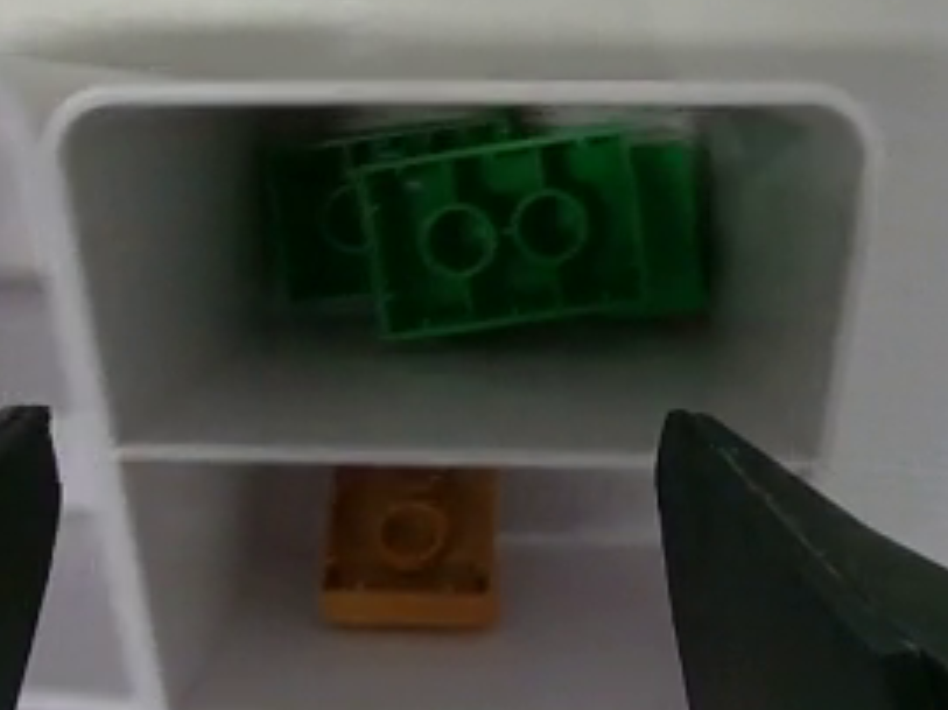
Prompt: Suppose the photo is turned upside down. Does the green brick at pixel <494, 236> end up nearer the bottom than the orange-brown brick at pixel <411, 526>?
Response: Yes

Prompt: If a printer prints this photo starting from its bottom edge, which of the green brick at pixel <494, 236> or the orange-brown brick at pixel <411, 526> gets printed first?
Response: The orange-brown brick

